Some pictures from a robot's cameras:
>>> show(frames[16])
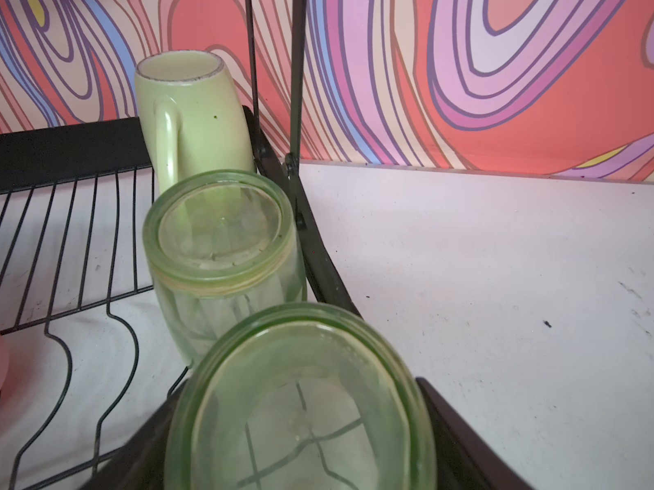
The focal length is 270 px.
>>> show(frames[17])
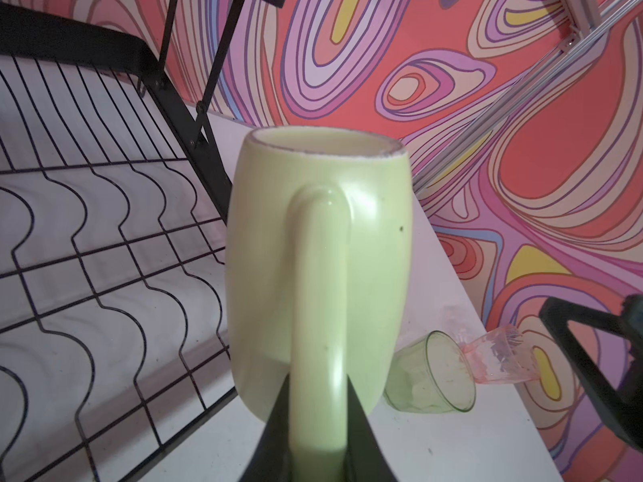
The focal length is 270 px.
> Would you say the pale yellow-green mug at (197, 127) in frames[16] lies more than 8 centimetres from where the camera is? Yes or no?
Yes.
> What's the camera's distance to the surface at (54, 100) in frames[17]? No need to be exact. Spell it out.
Twenty-eight centimetres.
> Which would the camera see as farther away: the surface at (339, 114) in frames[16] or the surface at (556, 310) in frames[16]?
The surface at (339, 114) in frames[16].
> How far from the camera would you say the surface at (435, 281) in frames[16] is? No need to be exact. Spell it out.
Twenty-five centimetres.
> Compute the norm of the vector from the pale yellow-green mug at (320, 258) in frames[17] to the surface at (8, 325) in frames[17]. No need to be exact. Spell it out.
Twenty-four centimetres.
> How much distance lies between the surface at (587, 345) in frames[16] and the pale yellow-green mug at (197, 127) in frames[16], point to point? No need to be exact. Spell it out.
Thirty-two centimetres.
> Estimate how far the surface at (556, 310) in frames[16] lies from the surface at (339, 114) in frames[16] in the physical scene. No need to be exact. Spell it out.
Twenty-nine centimetres.
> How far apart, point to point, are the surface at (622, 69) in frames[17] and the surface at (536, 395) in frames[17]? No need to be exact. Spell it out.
Sixty-two centimetres.
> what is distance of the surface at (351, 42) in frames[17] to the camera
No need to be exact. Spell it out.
Forty-seven centimetres.
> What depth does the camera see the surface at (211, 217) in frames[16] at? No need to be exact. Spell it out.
Eleven centimetres.
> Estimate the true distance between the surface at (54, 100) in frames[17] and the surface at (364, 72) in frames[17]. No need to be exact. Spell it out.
Forty-seven centimetres.
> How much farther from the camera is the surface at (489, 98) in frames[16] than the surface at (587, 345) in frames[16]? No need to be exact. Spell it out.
Eleven centimetres.
